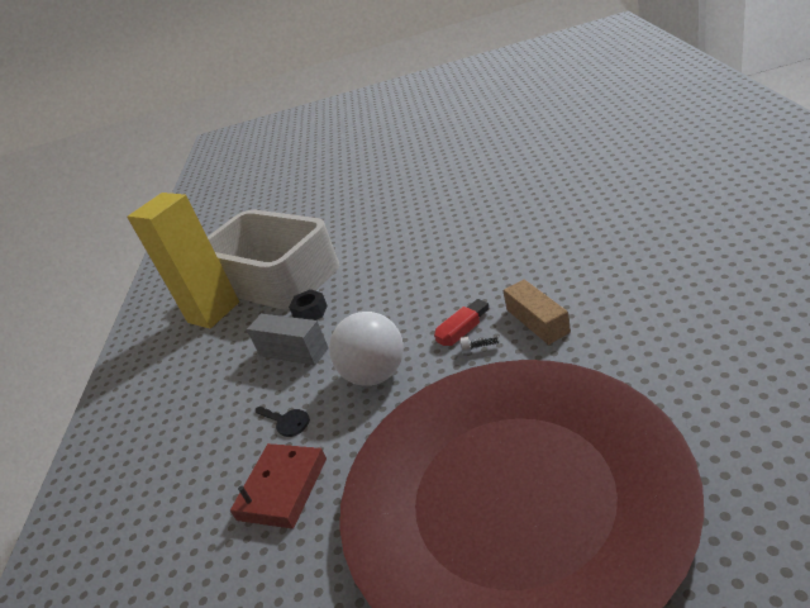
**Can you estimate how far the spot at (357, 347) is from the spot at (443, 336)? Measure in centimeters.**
approximately 8.6 centimeters

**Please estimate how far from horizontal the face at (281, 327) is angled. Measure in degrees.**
approximately 2 degrees

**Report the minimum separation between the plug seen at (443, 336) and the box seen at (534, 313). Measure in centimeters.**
approximately 1.5 centimeters

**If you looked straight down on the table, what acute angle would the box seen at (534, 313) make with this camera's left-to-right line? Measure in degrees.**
approximately 64 degrees

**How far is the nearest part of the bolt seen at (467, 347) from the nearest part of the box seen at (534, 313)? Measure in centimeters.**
approximately 2.9 centimeters

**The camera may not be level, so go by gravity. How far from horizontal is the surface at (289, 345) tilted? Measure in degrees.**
approximately 90 degrees

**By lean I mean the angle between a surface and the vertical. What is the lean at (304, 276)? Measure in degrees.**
approximately 0 degrees

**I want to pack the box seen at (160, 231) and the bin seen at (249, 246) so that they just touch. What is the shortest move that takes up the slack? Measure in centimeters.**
approximately 0.5 centimeters

